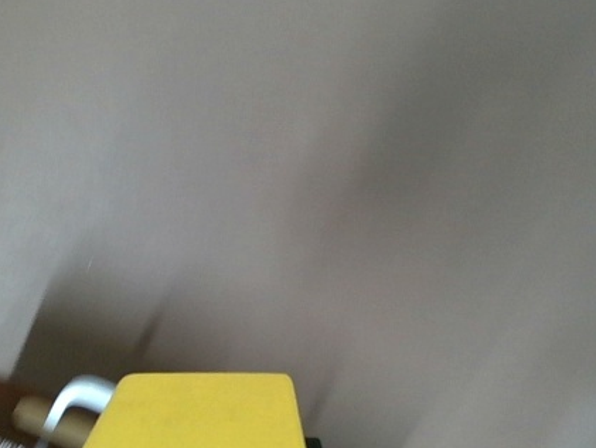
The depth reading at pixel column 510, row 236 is 502 mm.
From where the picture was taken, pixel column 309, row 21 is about 456 mm away.
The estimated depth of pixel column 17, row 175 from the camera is 439 mm.
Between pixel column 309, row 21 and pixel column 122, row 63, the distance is 154 mm.
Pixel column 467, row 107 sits 482 mm from the camera.
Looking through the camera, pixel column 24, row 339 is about 457 mm away.
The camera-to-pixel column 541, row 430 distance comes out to 532 mm.
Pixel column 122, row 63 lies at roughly 440 mm from the camera.
